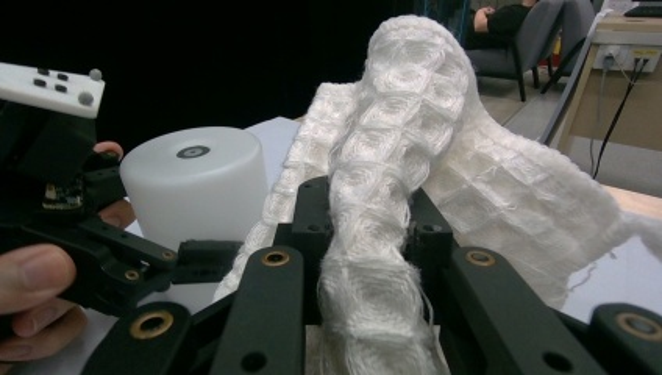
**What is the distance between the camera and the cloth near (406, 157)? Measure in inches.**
I'd say 3 in.

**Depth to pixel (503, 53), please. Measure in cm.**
It's 297 cm away.

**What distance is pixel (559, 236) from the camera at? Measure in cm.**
Approximately 10 cm.

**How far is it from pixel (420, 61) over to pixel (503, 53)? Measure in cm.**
roughly 343 cm

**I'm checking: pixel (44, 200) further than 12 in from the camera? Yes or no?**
No.

